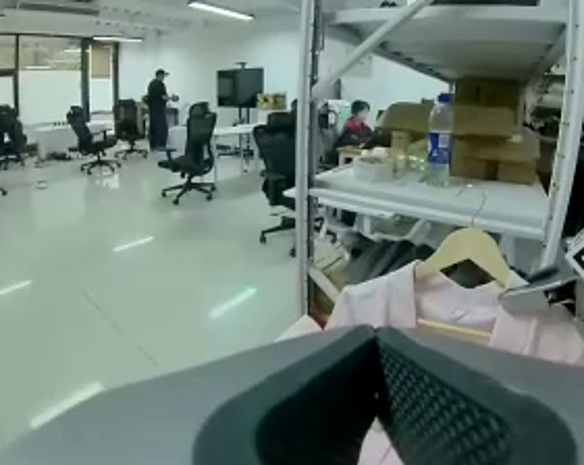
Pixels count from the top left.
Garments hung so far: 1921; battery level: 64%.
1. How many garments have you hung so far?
1921 garments
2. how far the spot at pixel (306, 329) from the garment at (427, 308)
around 0.48 m
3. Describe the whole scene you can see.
You are in a bright office-like room with a shiny pale floor, black swivel chairs, desks and a dark screen on a stand. A person in dark clothes stands in the background, and another person is partly visible behind the shelving. Close to you, a metal shelf holds cardboard boxes and a bottle, with a pale pink garment on a wooden hanger below it.
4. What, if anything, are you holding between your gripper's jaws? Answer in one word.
Nothing
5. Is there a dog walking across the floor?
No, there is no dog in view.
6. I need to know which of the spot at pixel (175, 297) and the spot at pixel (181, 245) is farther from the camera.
the spot at pixel (181, 245)
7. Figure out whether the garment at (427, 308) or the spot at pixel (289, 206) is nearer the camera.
the garment at (427, 308)
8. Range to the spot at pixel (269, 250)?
around 3.29 m
